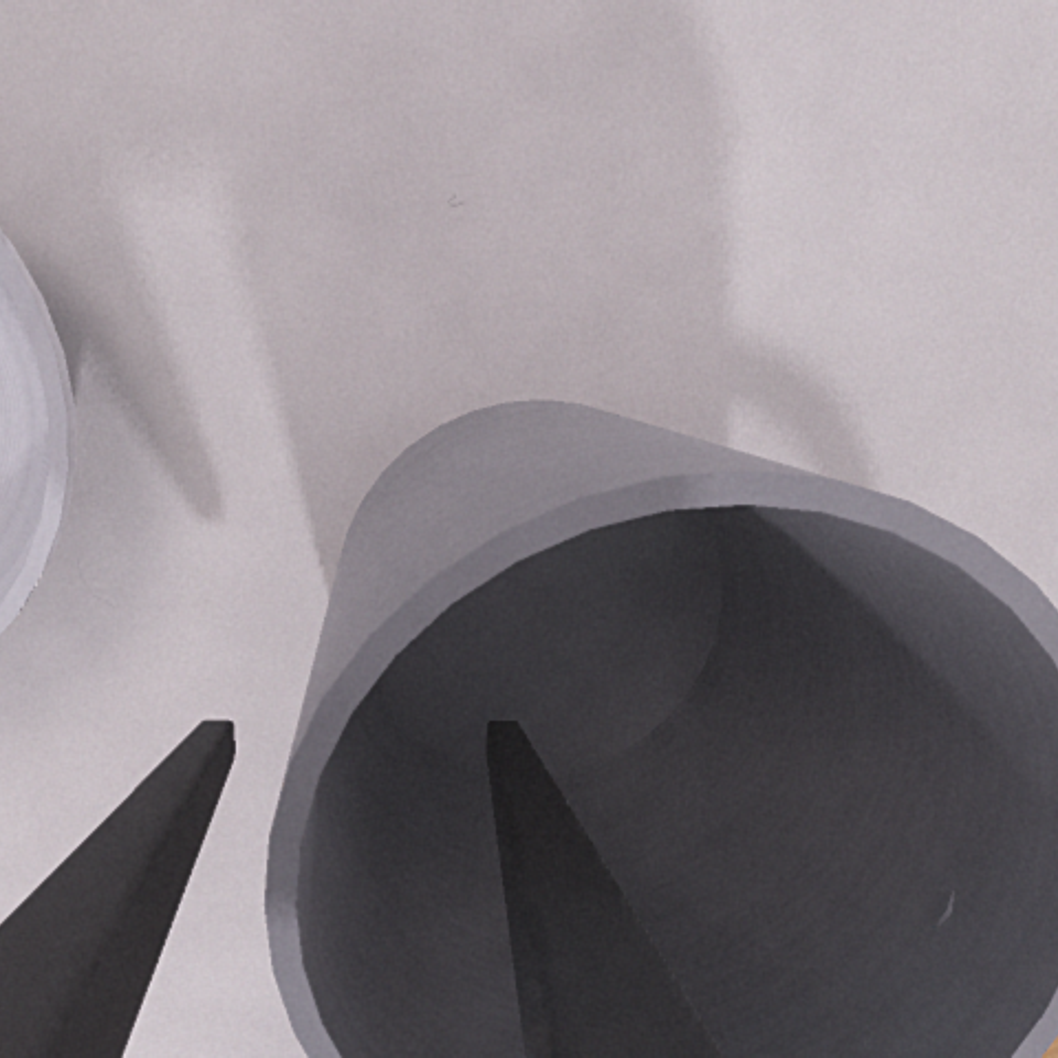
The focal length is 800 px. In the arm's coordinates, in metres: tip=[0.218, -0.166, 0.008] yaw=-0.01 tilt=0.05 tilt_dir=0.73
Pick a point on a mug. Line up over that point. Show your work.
Mug: pixel (710, 739)
Going straight down, the gripper lands at: (367, 654)
Gap right in the image: about 0.068 m
Gap up in the image: about -0.011 m
Image right, in the arm's axes = (cos(yaw), sin(yaw)) = (cos(-0.01), sin(-0.01)) = (1.000, -0.010)
Image up, in the arm's axes = (-sin(yaw), cos(yaw)) = (0.010, 1.000)
Move = gap right * image right + gap up * image up = 0.068 * (1.000, -0.010) + (-0.011) * (0.010, 1.000) = (0.068, -0.012) m
Goal = tip + move = (0.218, -0.166) + (0.068, -0.012) = (0.286, -0.178) m
Distance to move = sqrt(0.068^2 + (-0.012)^2) = 0.069 m
Lined up already (within 0.02 m)? 0.069 >= 0.02, so no
